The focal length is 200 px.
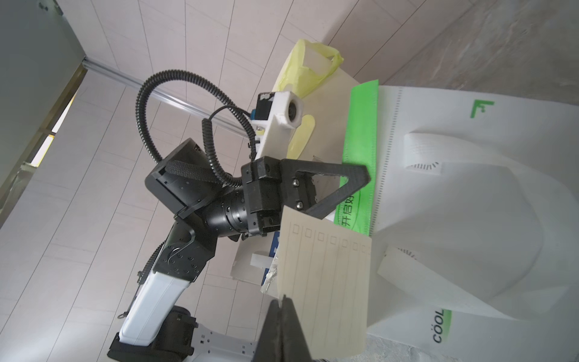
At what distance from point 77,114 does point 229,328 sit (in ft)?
3.093

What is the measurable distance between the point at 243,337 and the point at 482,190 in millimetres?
903

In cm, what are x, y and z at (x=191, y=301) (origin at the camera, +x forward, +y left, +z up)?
(77.0, 33.7, -38.6)

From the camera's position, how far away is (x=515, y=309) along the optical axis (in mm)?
150

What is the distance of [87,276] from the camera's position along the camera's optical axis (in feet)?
2.194

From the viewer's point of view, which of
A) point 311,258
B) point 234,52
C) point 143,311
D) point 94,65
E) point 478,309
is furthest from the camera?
point 94,65

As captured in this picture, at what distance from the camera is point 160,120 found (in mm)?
841

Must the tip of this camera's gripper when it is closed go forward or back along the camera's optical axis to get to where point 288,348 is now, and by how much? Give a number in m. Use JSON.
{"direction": "back", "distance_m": 0.030}

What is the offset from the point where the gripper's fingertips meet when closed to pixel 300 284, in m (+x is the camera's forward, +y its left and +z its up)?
(0.012, -0.010, 0.005)

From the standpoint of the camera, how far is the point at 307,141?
0.373 m

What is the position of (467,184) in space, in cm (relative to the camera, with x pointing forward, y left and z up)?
(16.5, -15.2, 0.6)

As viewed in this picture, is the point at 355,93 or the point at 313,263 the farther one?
the point at 355,93

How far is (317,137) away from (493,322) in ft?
0.987

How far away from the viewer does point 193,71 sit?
2.321ft

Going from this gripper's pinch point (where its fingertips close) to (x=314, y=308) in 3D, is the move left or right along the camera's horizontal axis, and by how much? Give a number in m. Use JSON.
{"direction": "right", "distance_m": 0.018}

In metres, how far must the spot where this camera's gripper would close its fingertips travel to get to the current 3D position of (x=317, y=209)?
0.110

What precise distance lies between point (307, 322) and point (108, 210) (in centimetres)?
88.4

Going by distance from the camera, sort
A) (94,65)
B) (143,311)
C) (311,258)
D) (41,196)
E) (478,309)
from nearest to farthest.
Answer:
(311,258), (478,309), (143,311), (41,196), (94,65)

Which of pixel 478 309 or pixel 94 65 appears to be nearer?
pixel 478 309

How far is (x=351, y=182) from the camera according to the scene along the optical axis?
0.179m

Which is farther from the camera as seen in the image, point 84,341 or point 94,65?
point 94,65

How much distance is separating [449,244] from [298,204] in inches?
5.22

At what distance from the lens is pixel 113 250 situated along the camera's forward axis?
70.9 centimetres

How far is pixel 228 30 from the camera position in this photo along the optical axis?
56.0cm

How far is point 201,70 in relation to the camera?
2.288ft

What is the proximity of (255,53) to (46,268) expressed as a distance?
899 mm

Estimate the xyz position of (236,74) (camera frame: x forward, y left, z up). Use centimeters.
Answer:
(68.6, 14.9, 37.2)
